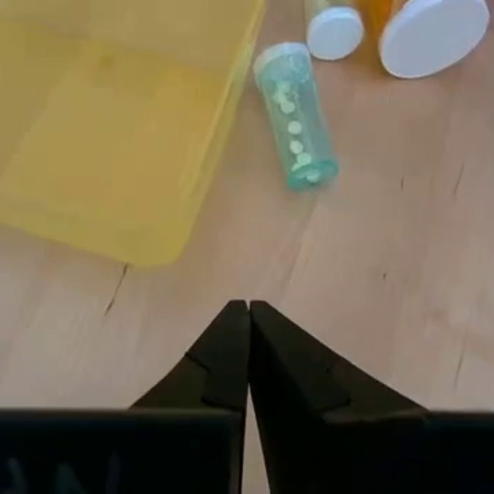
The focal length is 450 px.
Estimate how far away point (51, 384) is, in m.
0.178
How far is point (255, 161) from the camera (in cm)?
21.4
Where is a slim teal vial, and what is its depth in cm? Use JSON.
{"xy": [284, 66], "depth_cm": 21.0}
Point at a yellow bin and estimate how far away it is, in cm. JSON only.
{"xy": [30, 110], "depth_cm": 22.3}
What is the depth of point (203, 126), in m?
0.220
